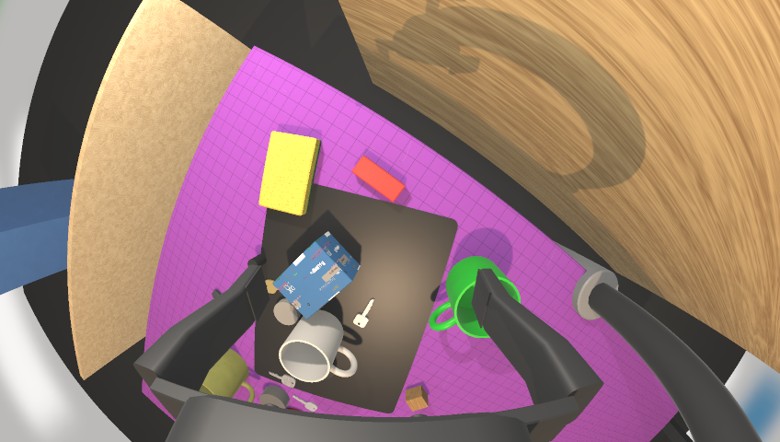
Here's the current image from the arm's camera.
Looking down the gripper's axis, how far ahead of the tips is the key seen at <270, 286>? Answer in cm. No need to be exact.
23
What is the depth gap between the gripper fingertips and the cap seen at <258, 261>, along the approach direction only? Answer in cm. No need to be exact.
22
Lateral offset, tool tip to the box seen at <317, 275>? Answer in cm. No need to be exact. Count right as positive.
-8
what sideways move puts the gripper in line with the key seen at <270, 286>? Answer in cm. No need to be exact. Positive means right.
-18
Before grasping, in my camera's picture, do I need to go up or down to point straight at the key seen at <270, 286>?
down
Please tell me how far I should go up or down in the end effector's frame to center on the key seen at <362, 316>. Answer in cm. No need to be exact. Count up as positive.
-21
